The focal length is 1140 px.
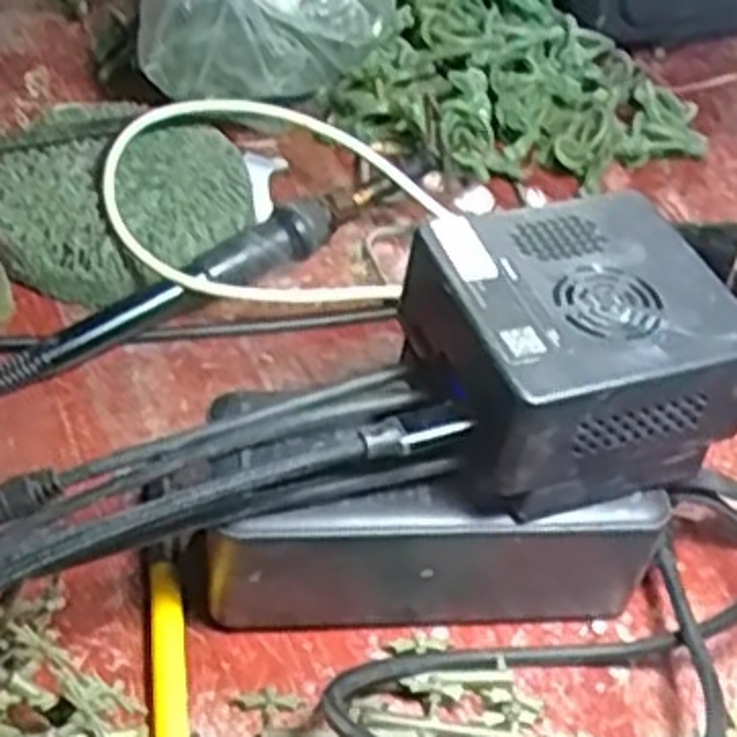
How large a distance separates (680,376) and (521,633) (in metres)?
0.103

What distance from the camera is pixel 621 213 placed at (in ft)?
1.123

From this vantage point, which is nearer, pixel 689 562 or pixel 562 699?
pixel 562 699

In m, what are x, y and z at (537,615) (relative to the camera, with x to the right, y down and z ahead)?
(0.053, 0.077, 0.356)

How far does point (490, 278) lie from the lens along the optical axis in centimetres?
31.5

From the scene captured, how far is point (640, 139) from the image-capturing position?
1.723 ft

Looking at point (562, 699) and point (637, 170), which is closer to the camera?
point (562, 699)

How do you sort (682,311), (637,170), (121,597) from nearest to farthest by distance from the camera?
(682,311) < (121,597) < (637,170)

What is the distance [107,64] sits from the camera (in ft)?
1.845

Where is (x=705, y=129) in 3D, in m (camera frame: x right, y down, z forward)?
(0.168, -0.119, 0.570)

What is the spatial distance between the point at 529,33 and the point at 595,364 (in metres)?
0.296

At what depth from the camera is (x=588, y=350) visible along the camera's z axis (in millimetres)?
297

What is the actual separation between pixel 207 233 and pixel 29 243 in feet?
0.223

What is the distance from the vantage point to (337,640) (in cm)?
34.3

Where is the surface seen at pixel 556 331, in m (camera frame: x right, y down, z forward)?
(0.049, -0.010, 0.300)

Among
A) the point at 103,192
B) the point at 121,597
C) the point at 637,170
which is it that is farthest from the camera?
the point at 637,170

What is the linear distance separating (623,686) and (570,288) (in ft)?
0.400

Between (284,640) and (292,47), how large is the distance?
0.274m

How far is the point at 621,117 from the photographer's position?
539mm

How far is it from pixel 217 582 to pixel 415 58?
30.2 cm

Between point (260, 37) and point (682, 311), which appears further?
point (260, 37)

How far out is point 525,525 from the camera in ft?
1.044

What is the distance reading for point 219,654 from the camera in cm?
33.6
